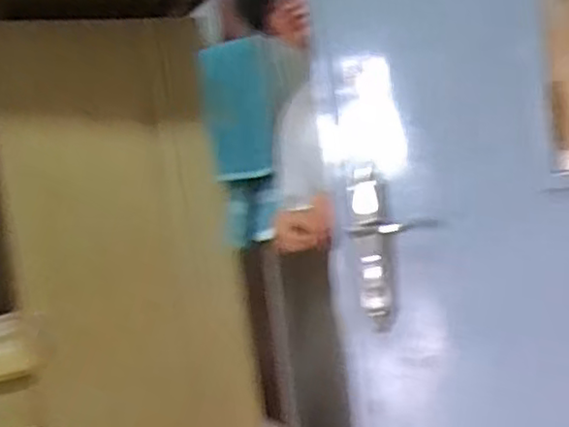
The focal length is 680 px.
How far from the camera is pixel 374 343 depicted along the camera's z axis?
1257mm

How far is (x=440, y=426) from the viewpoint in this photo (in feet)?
4.151

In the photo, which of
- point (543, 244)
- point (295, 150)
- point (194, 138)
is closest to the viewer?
point (543, 244)

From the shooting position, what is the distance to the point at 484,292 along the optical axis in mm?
1196

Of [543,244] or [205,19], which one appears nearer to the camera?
[543,244]

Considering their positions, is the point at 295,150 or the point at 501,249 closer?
the point at 501,249

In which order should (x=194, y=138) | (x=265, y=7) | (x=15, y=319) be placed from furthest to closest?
(x=15, y=319) → (x=194, y=138) → (x=265, y=7)

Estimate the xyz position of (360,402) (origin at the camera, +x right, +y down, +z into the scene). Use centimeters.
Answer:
(14.4, 35.9, 128.6)

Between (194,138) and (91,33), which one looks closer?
(91,33)

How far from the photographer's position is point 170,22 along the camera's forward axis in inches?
71.14

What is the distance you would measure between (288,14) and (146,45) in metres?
0.520

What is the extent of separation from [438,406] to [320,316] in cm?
69.8

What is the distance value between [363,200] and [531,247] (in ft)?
0.975

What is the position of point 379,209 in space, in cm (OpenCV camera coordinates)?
(16.7, -0.8, 118.9)

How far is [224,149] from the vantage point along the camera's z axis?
1.692 m

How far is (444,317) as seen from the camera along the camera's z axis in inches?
48.11

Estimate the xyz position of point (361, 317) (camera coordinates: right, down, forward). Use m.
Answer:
(0.143, 0.195, 1.264)

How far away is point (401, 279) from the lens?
1216 mm

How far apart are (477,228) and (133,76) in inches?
41.59

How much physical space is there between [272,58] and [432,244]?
67.9 centimetres

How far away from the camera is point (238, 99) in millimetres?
1677

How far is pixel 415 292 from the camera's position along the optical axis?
1217mm

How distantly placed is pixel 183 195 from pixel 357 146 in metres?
0.524
